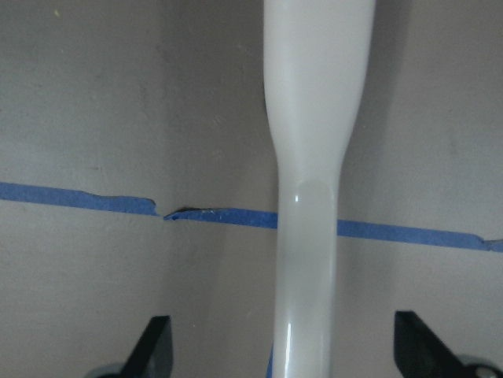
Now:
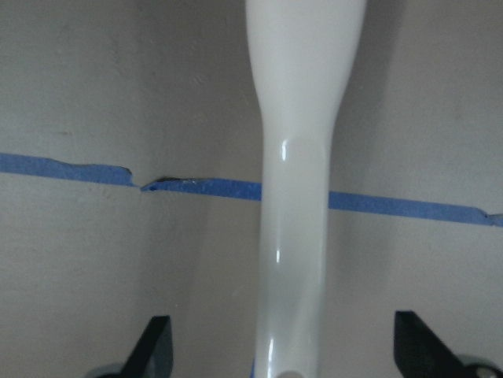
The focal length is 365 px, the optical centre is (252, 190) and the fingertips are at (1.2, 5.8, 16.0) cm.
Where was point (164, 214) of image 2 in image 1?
[184, 241]
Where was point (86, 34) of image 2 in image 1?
[118, 82]
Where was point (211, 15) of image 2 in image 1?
[229, 64]
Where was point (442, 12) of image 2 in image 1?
[436, 59]
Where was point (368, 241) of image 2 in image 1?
[373, 265]
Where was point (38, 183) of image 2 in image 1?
[70, 213]
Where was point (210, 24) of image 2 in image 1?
[228, 72]
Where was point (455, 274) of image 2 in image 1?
[455, 296]
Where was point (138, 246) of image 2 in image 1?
[159, 270]
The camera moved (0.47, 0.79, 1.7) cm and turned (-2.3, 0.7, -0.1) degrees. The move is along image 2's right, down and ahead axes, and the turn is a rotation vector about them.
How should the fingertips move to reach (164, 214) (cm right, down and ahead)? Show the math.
In image 1: (184, 241)
Lens distortion: small
Corrected for the turn = (184, 241) rotated by (2.3, -0.7, 0.1) degrees = (180, 226)
Shift in x = 180 - 164 = 16 px
Pixels from centre = 180 - 252 = -72 px
Depth = (focal length * move right - pixels from centre * move ahead) / shift = (365 * 0.47 - (-72) * 1.7) / 16 = (171.55 - (-122.4)) / 16 = 293.95 / 16 = 18.4 cm
Right of the camera = (x - centre x) * depth / focal length = (164 - 252) * 18.4 / 365 = -4.4 cm
Down from the camera = (y - centre y) * depth / focal length = (214 - 190) * 18.4 / 365 = 1.2 cm
Offset = (right, down, depth) - fingertips = (-4.4, 1.2, 18.4) - (1.2, 5.8, 16.0) = (-5.6, -4.6, 2.4) cm
Between the fingers? no
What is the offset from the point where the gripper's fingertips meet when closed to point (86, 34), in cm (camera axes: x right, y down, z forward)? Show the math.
In image 1: (118, 82)
Lens distortion: small
Corrected for the turn = (118, 82) rotated by (2.3, -0.7, 0.1) degrees = (111, 65)
Shift in y = 65 - 34 = 31 px
Pixels from centre = 65 - 190 = -125 px
Depth = (focal length * move down - pixels from centre * move ahead) / shift = (365 * 0.79 - (-125) * 1.7) / 31 = (288.35 - (-212.5)) / 31 = 500.85 / 31 = 16.2 cm
Right of the camera = (x - centre x) * depth / focal length = (86 - 252) * 16.2 / 365 = -7.4 cm
Down from the camera = (y - centre y) * depth / focal length = (34 - 190) * 16.2 / 365 = -6.9 cm
Offset = (right, down, depth) - fingertips = (-7.4, -6.9, 16.2) - (1.2, 5.8, 16.0) = (-8.6, -12.7, 0.2) cm
Between the fingers? no
